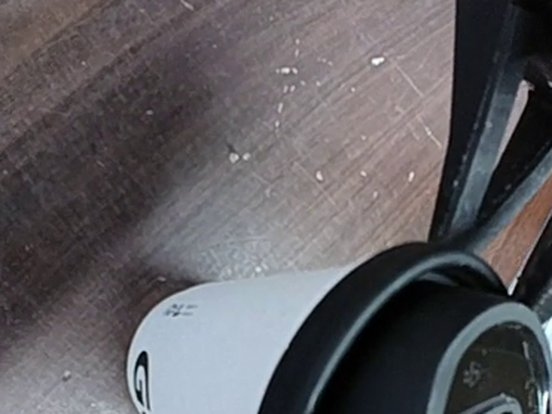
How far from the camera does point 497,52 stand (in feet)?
0.34

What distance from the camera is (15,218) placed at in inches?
5.95

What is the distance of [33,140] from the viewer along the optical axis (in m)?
0.16

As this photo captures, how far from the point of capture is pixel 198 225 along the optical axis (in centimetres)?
19.0

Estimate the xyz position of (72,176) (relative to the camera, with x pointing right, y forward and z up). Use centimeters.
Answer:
(-7.0, 16.4, 1.2)

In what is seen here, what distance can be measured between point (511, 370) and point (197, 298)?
90mm

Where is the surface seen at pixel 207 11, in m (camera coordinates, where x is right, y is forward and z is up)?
(-0.030, 0.197, 0.081)

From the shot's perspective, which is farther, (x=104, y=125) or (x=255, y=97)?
(x=255, y=97)

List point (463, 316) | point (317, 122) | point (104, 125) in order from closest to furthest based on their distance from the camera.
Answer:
point (463, 316) < point (104, 125) < point (317, 122)

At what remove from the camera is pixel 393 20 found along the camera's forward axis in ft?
0.87

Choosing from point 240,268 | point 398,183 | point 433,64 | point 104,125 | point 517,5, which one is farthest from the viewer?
point 433,64

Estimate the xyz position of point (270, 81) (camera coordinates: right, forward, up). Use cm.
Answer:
(-0.3, 21.3, 5.4)

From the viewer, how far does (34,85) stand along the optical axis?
0.16m

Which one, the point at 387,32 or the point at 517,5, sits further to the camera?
the point at 387,32

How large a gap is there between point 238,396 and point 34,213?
0.10 metres

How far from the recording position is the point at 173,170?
18.5cm

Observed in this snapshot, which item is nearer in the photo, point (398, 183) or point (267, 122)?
point (267, 122)

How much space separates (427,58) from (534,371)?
8.90 inches

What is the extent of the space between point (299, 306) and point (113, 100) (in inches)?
4.50

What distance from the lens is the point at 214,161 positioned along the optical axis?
0.20 m

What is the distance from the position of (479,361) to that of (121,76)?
152mm

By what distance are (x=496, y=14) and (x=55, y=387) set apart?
0.17m

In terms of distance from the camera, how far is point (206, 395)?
104 mm
